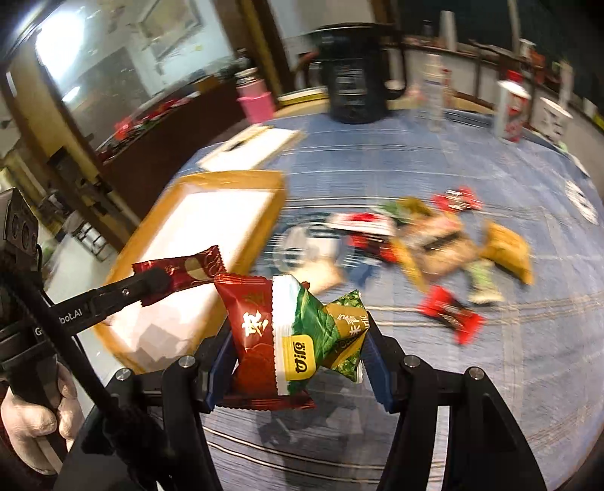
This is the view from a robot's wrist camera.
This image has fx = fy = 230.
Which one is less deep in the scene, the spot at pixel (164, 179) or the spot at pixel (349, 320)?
the spot at pixel (349, 320)

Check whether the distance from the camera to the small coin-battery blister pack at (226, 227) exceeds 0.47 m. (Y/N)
not in frame

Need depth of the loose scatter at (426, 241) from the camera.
0.220 m

